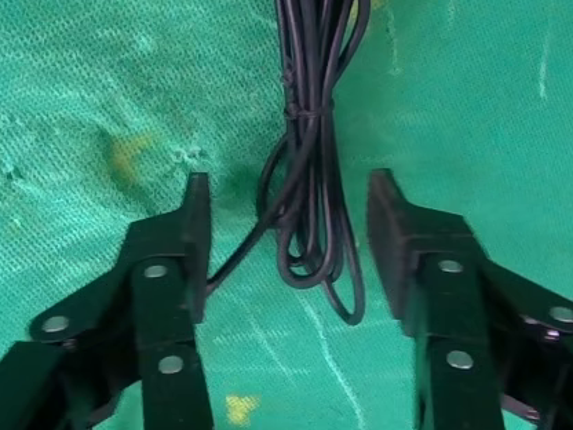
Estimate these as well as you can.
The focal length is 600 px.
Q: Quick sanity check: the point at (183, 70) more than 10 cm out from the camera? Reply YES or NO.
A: YES
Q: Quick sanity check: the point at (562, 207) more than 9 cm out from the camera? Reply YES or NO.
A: YES
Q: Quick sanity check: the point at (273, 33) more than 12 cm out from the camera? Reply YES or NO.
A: YES
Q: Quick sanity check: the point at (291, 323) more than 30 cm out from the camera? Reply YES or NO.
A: NO
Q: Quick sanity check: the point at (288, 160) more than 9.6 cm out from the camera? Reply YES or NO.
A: YES
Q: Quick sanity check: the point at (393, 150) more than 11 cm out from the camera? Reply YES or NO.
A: YES
